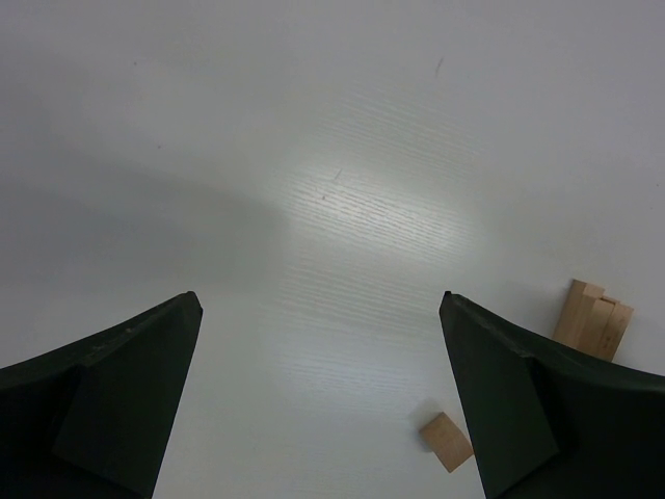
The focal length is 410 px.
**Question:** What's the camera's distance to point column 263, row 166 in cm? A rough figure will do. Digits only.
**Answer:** 29

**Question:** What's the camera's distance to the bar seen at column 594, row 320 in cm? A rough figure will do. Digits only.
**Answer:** 37

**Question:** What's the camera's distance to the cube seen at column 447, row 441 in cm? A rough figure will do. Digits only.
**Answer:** 35

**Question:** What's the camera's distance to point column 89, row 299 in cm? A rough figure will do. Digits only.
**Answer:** 28

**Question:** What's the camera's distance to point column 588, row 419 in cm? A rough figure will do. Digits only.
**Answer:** 6

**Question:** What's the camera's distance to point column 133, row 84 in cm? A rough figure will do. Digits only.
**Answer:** 26

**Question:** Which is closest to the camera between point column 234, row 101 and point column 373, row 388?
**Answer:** point column 234, row 101

